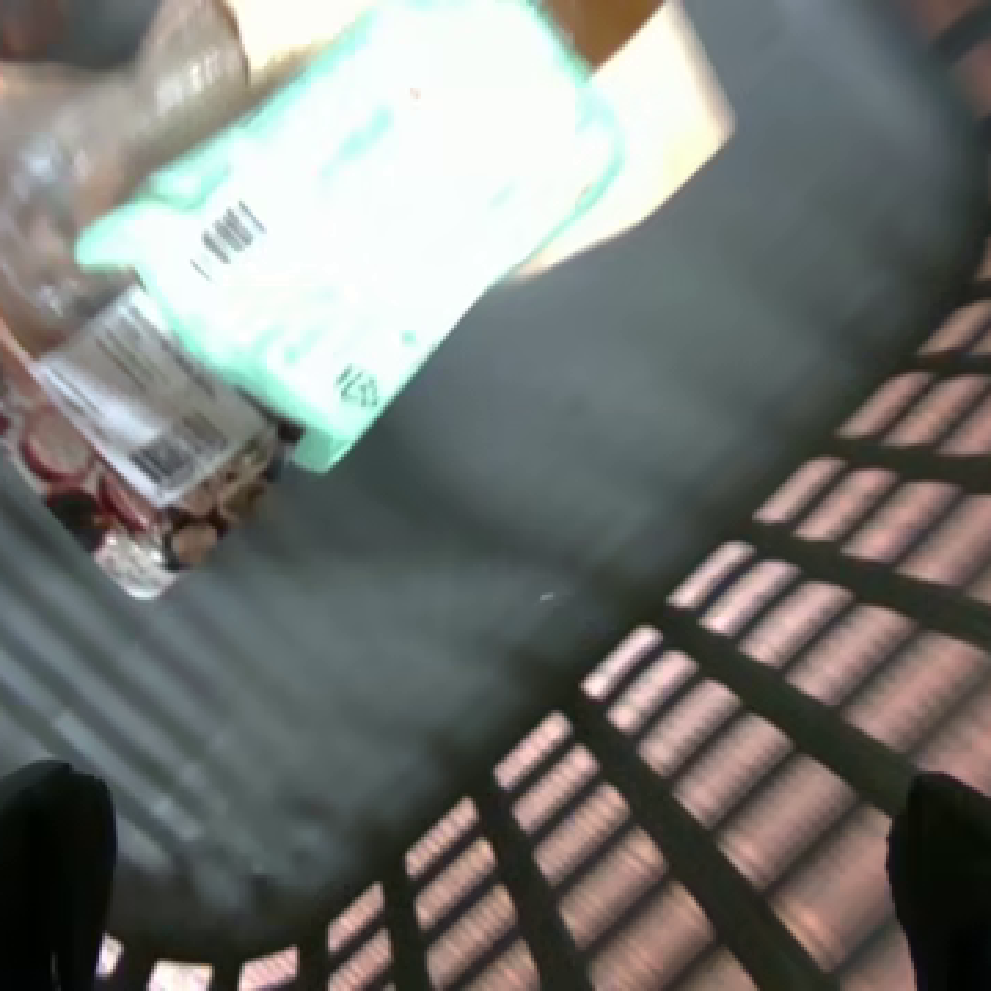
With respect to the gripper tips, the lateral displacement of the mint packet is 0.040 m left.
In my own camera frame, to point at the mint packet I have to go up.
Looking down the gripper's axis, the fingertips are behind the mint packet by 0.146 m.
